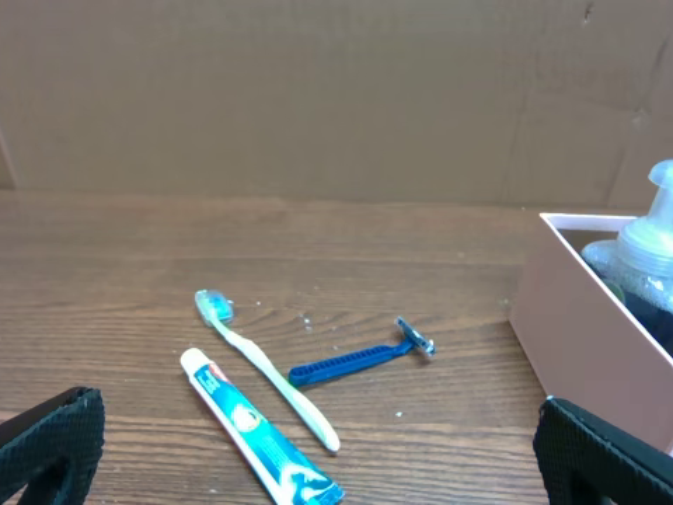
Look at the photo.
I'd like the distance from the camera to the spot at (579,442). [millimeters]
I'd estimate 81 millimeters.

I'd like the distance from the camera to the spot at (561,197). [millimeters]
I'd estimate 625 millimeters.

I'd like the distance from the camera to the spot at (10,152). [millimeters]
I'd estimate 586 millimeters.

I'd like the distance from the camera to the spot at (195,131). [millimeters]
I'd estimate 573 millimeters.

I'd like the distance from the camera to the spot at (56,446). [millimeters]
I'd estimate 77 millimeters.

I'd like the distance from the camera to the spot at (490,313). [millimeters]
I'd estimate 411 millimeters.

